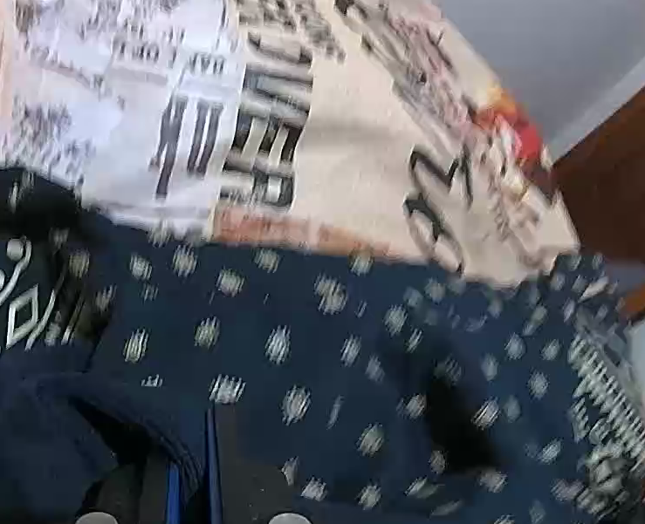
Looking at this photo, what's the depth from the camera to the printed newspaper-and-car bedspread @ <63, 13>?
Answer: 9.9in
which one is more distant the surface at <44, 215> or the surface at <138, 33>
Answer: the surface at <138, 33>
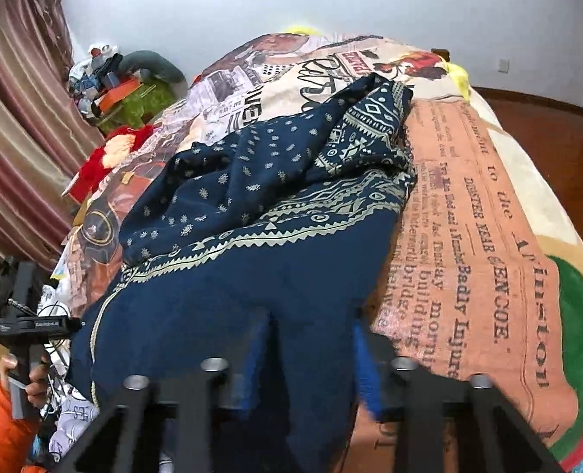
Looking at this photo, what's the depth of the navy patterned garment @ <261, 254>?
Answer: 6.1in
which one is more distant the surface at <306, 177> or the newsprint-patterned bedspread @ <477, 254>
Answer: the surface at <306, 177>
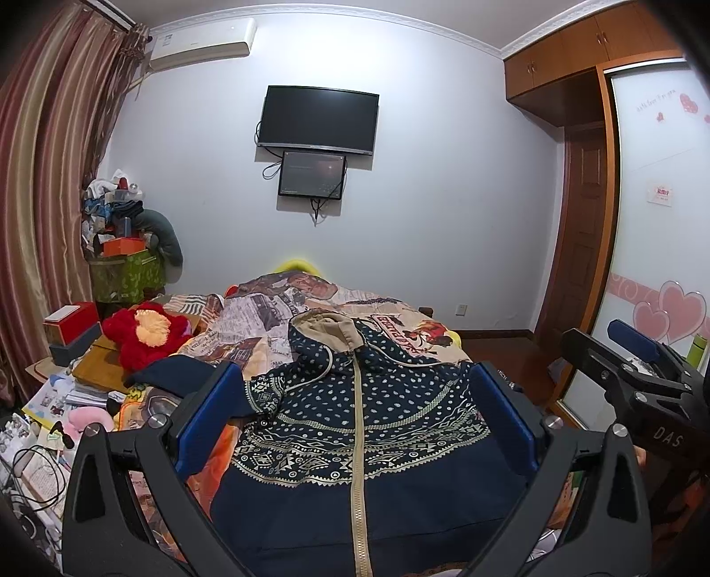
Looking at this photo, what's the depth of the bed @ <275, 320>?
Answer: 33.8in
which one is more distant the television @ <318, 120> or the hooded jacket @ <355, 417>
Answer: the television
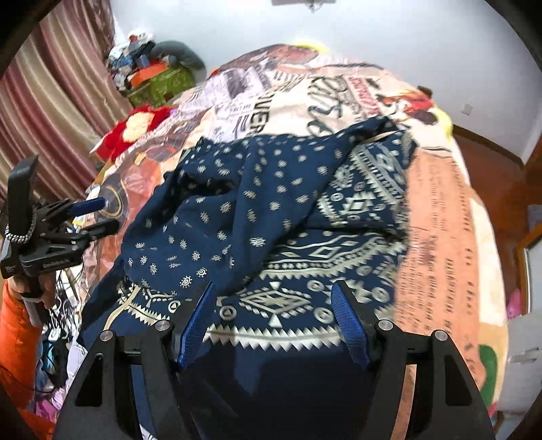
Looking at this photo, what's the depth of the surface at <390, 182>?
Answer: 7.6in
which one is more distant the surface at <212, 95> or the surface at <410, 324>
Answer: the surface at <212, 95>
